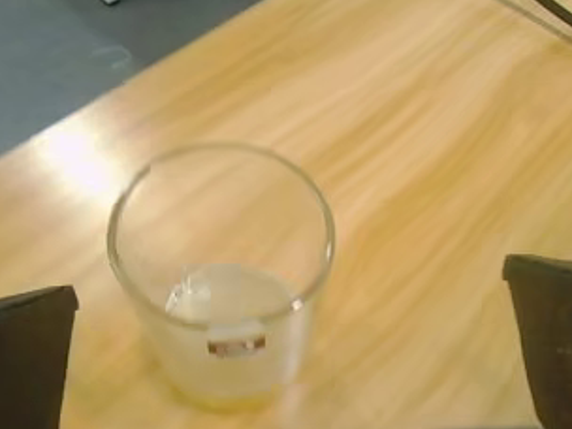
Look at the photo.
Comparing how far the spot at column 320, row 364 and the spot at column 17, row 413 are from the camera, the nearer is the spot at column 17, row 413.
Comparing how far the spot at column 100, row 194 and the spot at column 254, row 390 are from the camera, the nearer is the spot at column 254, row 390.
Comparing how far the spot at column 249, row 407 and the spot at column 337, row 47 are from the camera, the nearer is the spot at column 249, row 407.
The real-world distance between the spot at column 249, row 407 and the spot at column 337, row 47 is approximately 9 inches.
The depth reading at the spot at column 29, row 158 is 12 inches.
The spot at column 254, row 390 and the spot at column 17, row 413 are 5 inches apart.
